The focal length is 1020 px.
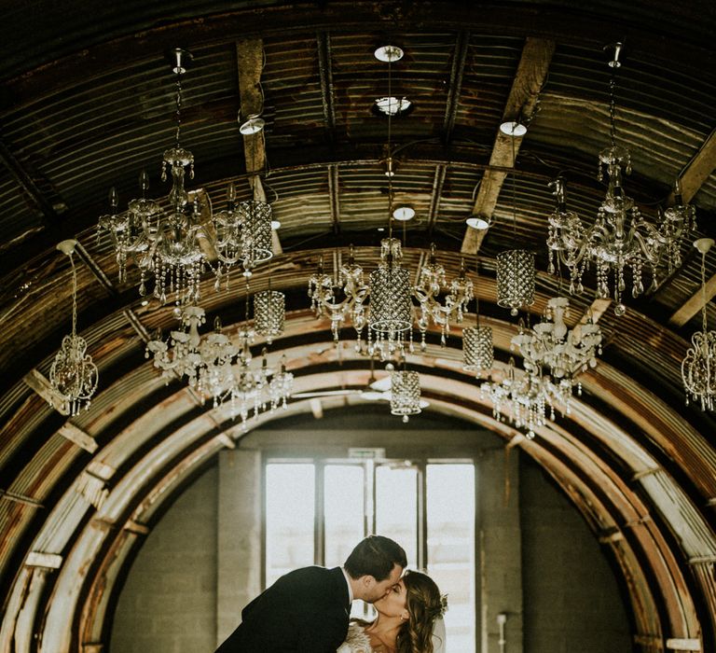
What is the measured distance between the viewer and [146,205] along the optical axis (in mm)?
5879

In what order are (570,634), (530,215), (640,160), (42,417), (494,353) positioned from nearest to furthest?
(640,160), (530,215), (42,417), (494,353), (570,634)

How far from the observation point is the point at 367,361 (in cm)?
1508

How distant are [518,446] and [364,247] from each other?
31.1 ft

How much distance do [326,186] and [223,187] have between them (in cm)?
100

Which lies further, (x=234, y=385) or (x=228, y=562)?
(x=228, y=562)

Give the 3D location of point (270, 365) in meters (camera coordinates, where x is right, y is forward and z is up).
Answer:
(-1.23, 14.40, -0.54)

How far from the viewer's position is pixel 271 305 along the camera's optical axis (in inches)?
360

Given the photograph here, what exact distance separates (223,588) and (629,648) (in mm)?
7214

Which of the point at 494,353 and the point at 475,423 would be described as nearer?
the point at 494,353

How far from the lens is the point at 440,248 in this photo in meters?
9.97

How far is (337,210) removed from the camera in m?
9.68

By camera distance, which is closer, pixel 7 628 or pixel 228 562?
pixel 7 628

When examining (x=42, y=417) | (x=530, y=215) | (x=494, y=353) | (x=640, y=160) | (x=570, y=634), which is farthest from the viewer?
(x=570, y=634)

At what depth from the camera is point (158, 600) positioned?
18281 mm

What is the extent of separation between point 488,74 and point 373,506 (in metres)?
13.0

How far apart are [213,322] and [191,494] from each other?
25.5ft

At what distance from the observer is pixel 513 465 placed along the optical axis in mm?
18531

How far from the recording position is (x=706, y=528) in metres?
12.0

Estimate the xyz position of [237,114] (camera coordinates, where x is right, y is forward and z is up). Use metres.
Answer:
(-0.87, 7.39, 1.53)

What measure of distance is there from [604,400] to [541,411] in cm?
284

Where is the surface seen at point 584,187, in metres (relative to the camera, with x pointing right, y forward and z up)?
(1.76, 7.96, 1.09)

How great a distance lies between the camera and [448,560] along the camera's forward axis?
734 inches
